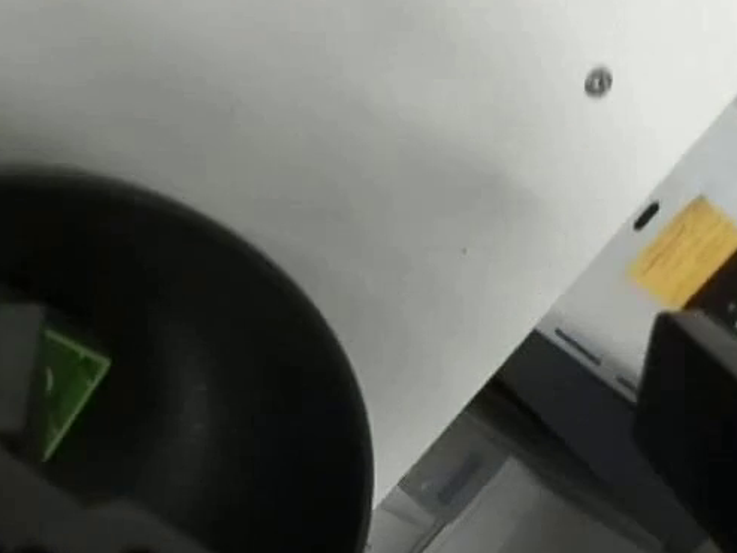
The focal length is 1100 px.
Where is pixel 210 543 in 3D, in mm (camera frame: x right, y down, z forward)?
(-44, 75, 303)

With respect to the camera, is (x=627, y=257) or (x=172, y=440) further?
(x=627, y=257)

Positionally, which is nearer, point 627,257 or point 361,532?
point 361,532

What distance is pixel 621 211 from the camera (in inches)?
13.35

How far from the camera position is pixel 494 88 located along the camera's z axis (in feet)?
1.02

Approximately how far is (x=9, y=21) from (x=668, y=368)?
0.570 feet

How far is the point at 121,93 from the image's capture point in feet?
0.90

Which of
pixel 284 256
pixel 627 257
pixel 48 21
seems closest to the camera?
pixel 48 21

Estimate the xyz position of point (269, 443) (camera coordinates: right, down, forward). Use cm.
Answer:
(-2.6, 4.5, 29.3)

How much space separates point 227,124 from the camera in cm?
28.6

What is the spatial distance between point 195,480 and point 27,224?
90 millimetres

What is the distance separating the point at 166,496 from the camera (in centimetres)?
30.4

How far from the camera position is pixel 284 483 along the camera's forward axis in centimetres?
29.4

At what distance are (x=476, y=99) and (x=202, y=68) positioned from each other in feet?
0.25

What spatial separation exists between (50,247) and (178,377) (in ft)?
0.17

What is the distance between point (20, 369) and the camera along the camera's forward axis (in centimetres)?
12.8

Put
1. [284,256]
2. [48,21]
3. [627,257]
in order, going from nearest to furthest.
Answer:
1. [48,21]
2. [284,256]
3. [627,257]

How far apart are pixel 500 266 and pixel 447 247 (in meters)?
0.02

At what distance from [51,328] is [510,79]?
0.463 feet

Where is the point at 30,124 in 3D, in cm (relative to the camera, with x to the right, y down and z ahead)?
(-8.5, -3.9, 26.7)

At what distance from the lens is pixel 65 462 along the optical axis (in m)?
0.29

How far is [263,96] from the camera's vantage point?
28.7cm
